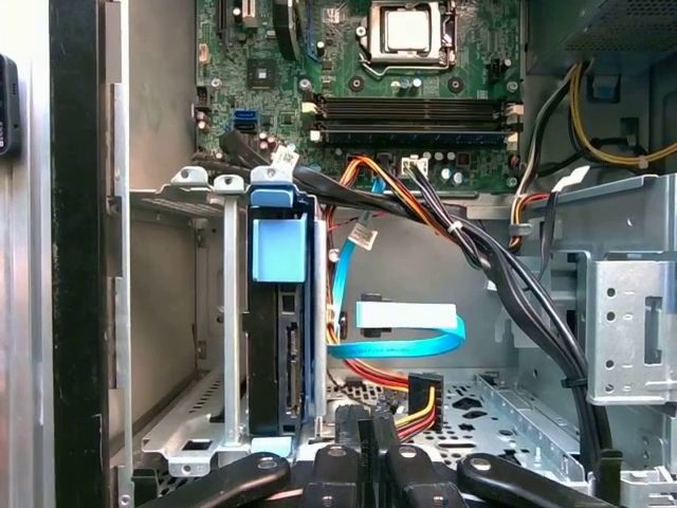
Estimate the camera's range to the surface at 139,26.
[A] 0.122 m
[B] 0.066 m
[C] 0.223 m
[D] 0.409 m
C
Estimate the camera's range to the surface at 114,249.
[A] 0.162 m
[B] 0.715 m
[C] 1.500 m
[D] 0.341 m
A
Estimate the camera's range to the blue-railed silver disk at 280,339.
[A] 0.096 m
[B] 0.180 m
B
